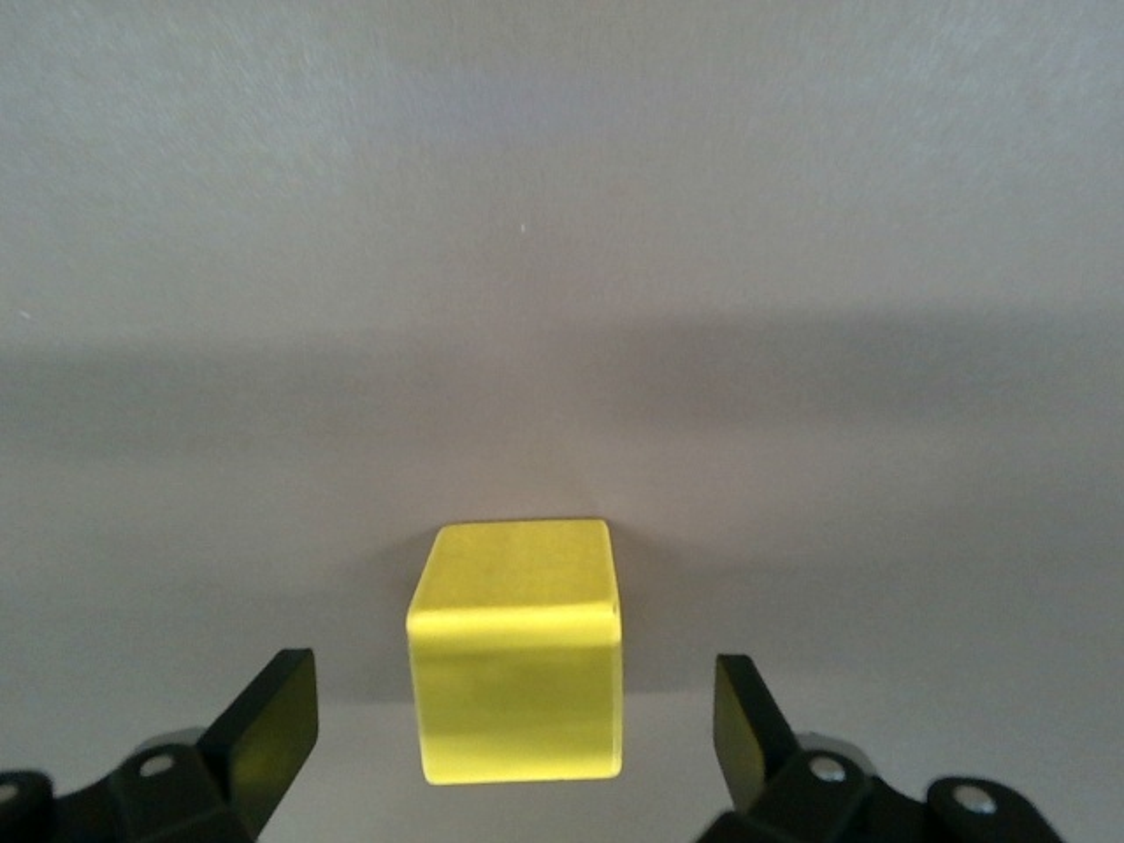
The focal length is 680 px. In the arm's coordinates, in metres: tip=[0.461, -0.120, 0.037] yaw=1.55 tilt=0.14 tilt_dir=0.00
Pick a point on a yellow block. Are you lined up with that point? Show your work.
Yellow block: at (513, 622)
Where the gripper would land: (521, 671)
Offset right in the picture: about -0.001 m
Offset up in the picture: about 0.015 m
Picture right, in the arm's axes = (cos(yaw), sin(yaw)) = (cos(1.55), sin(1.55)) = (0.021, 1.000)
Picture up, in the arm's axes = (-sin(yaw), cos(yaw)) = (-1.000, 0.021)
Move = offset right * picture right + offset up * picture up = -0.001 * (0.021, 1.000) + 0.015 * (-1.000, 0.021) = (-0.015, -0.001) m
New position = tip + move = (0.461, -0.120) + (-0.015, -0.001) = (0.446, -0.121) m
Distance to move = sqrt((-0.015)^2 + (-0.001)^2) = 0.015 m
Lined up (within 0.02 m)? 0.015 < 0.02, so yes
